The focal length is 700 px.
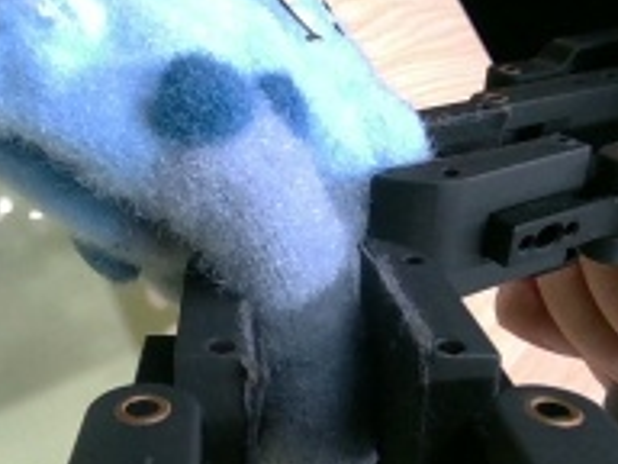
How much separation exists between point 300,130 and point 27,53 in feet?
0.13

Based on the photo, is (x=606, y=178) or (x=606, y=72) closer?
(x=606, y=178)

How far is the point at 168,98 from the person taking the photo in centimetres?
8.4

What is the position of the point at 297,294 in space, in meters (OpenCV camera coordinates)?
(-0.002, 0.008, 0.087)

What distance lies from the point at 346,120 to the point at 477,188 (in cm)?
2.9

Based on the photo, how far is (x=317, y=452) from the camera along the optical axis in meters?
0.09

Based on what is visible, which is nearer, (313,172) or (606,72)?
(313,172)

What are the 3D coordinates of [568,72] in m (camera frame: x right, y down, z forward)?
(0.064, -0.039, 0.181)

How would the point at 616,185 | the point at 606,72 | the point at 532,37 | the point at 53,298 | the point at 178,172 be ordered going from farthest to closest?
the point at 532,37
the point at 53,298
the point at 606,72
the point at 616,185
the point at 178,172

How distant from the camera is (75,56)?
0.08 metres

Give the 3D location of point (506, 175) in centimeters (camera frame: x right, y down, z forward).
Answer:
(3.3, -0.9, 12.3)

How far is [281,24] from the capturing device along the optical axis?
106mm

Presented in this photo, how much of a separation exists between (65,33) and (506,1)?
69.4cm

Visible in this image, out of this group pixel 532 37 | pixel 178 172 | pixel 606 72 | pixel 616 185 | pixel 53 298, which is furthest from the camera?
pixel 532 37

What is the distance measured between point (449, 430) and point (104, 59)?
2.25 inches

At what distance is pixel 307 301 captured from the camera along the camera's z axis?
0.287 ft

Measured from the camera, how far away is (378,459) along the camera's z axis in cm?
8.8

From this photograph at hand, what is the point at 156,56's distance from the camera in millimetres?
86

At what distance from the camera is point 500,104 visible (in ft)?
0.52

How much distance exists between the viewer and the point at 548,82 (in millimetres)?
172

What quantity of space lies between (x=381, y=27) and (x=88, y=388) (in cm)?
37.7

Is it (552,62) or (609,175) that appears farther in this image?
(552,62)

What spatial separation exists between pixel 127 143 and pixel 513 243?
70 mm
